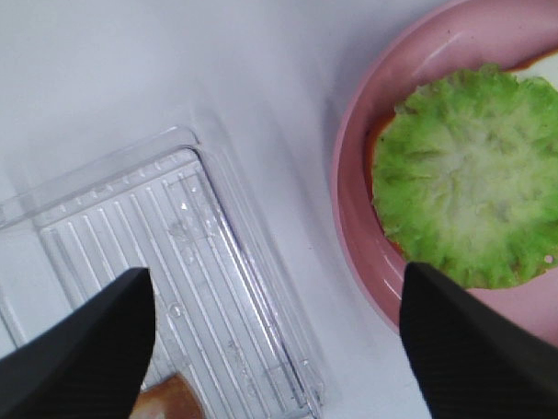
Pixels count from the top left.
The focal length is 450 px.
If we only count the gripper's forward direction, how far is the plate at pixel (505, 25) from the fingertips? 16.3 cm
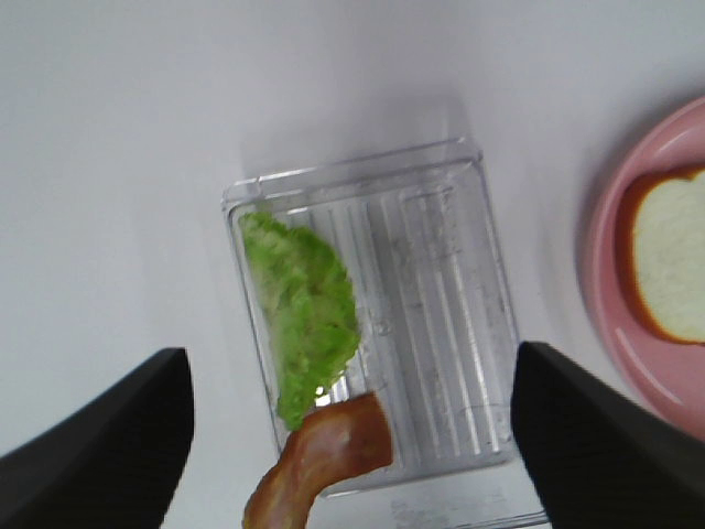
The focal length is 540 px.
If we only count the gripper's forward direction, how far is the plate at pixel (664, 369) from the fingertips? 16.1 cm
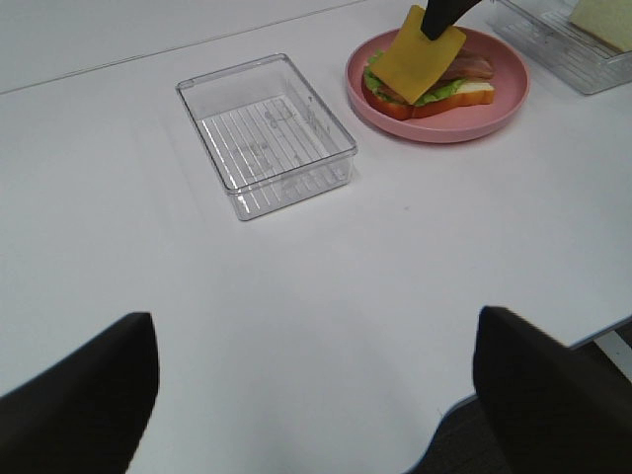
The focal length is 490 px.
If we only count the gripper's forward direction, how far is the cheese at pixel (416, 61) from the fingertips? 43.0 cm
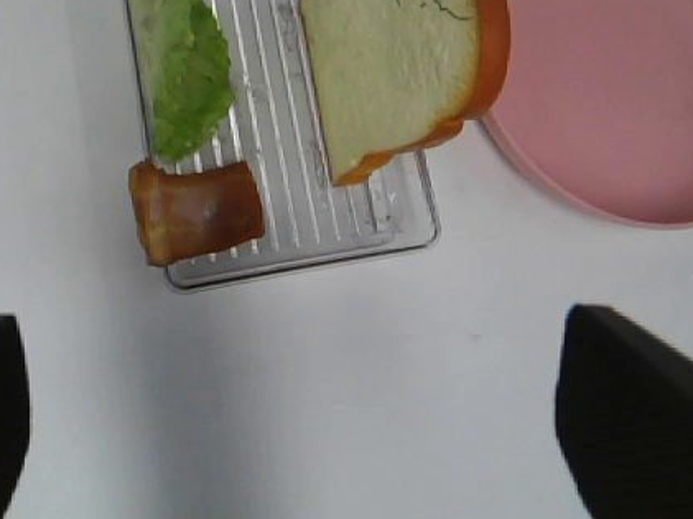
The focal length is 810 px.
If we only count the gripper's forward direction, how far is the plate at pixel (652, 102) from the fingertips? 35.4 cm
